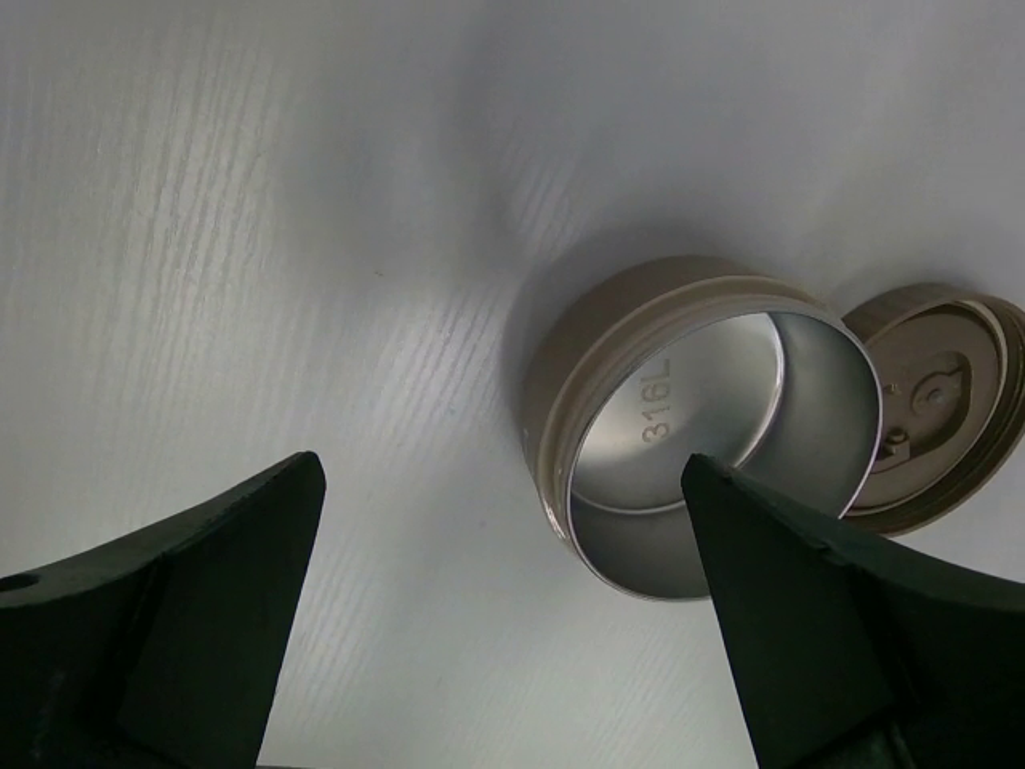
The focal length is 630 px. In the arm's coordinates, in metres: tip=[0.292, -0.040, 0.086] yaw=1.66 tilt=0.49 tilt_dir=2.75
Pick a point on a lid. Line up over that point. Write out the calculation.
Lid: pixel (945, 345)
Spot straight below the gripper: (457, 356)
Error right in the image ≈ 0.201 m
Error up in the image ≈ -0.009 m
Image right, in the arm's axes = (cos(yaw), sin(yaw)) = (cos(1.66), sin(1.66)) = (-0.089, 0.996)
Image up, in the arm's axes = (-sin(yaw), cos(yaw)) = (-0.996, -0.089)
Move = error right × image right + error up × image up = 0.201 × (-0.089, 0.996) + (-0.009) × (-0.996, -0.089) = (-0.009, 0.201) m
New position = tip + move = (0.292, -0.040) + (-0.009, 0.201) = (0.283, 0.161) m
Length of the move = √((-0.009)² + 0.201²) = 0.201 m
Already lined up (within 0.02 m)? 0.201 ≥ 0.02, so no
